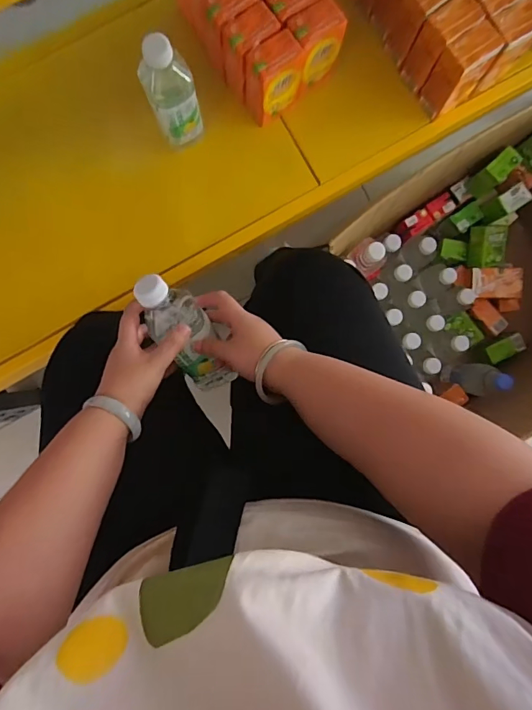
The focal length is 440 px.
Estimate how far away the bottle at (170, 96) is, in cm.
54.2
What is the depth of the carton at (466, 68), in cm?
59.3
